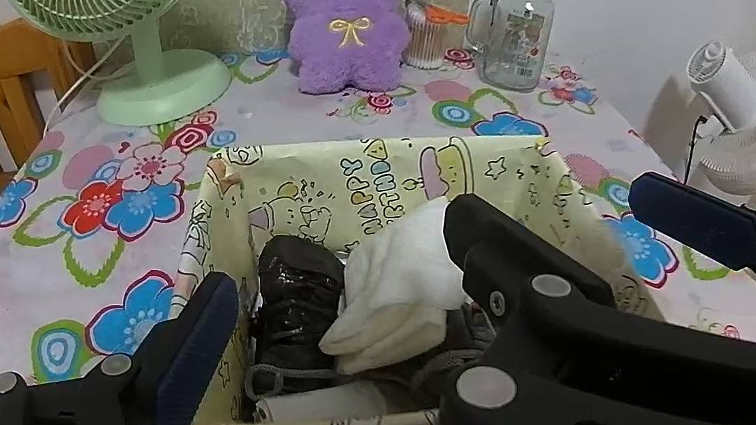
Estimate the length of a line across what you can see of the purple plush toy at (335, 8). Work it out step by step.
True span ≈ 12.2 cm
Opposite edges: (292, 14), (398, 0)
Span in pixels = √((398 − 292)² + (14 − 0)²) = 107 px
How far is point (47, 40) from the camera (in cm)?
46.0
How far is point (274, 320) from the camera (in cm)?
21.2
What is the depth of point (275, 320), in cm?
21.1
